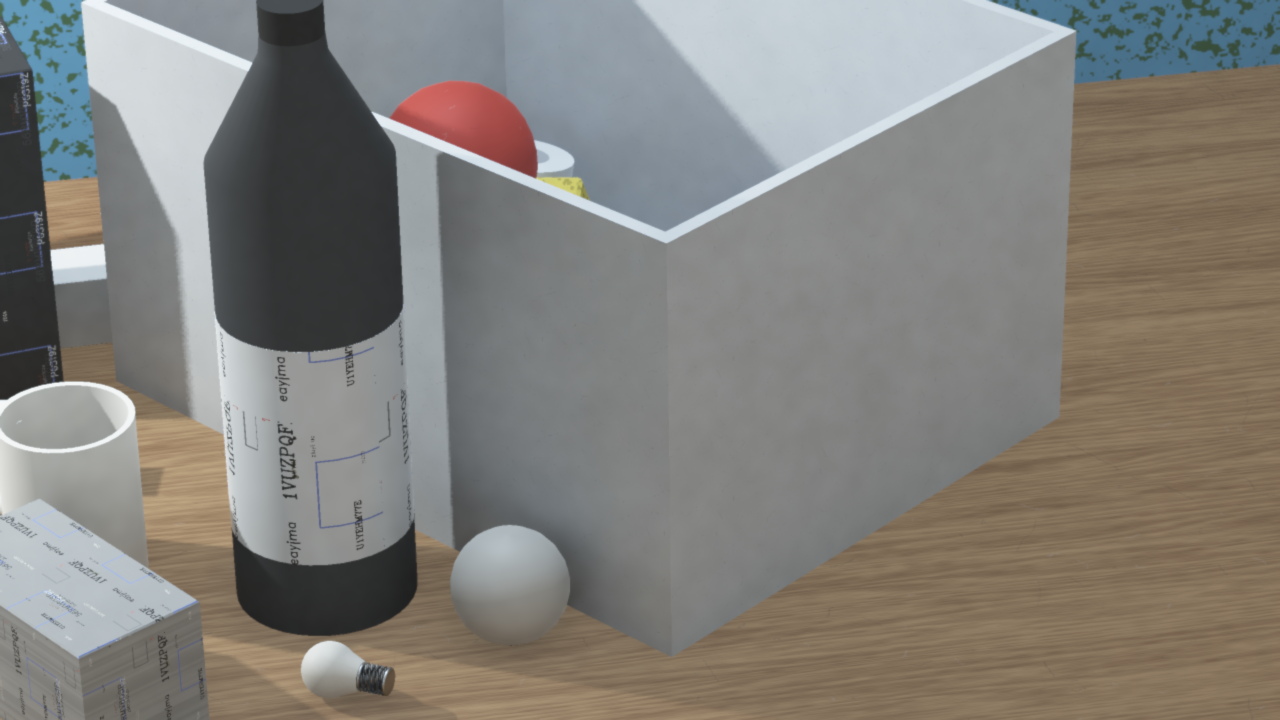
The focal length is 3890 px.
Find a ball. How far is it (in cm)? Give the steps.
Location: (510, 585)
Edges: (510, 525), (510, 645)
Apparent span = 645 − 525 = 120 px
Physical span ≈ 5.6 cm
Distance = focal length × physical span / apparent span = 3890 × 5.6 / 120 = 181.5 cm
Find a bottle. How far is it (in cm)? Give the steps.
Location: (311, 339)
Edges: (215, 322), (403, 312)
Apparent span = √((403 − 215)² + (322 − 312)²) = 188 px
Physical span ≈ 8.7 cm
Distance = focal length × physical span / apparent span = 3890 × 8.7 / 188 = 180.0 cm
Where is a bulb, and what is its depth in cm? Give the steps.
Location: (343, 672)
Edges: (301, 670), (393, 670)
Apparent span = 393 − 301 = 92 px
Physical span ≈ 4.2 cm
Distance = focal length × physical span / apparent span = 3890 × 4.2 / 92 = 177.6 cm
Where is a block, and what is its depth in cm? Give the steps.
Location: (81, 296)
Edges: (77, 247), (86, 345)
Apparent span = √((86 − 77)² + (345 − 247)²) = 98 px
Physical span ≈ 5.5 cm
Distance = focal length × physical span / apparent span = 3890 × 5.5 / 98 = 218.3 cm
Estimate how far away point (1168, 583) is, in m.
1.88
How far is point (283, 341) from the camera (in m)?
1.78
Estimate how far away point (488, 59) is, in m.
2.20
